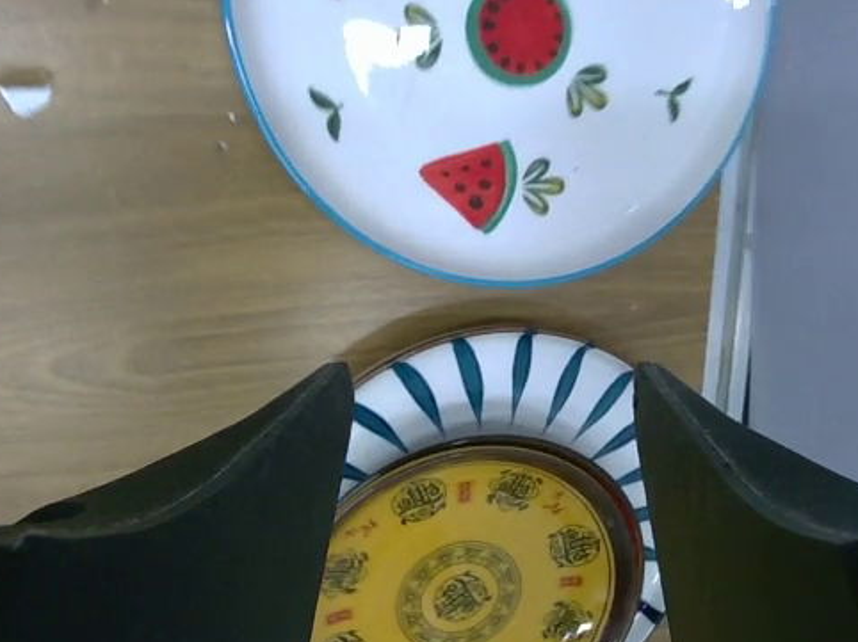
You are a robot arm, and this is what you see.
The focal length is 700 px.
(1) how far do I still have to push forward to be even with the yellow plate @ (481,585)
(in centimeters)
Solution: Around 1.5 cm.
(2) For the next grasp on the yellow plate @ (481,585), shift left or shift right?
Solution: Left.
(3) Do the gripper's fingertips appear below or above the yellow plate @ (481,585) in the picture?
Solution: Above.
